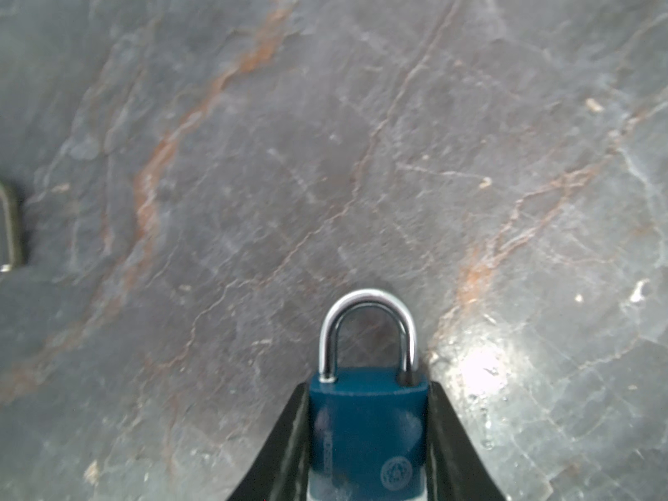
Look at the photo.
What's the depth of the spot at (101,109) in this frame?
10.0 centimeters
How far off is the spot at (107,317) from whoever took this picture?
10.8 centimeters
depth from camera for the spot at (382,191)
9.1 centimeters
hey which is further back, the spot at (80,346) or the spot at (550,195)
the spot at (80,346)
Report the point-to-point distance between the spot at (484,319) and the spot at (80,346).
14.2 centimeters
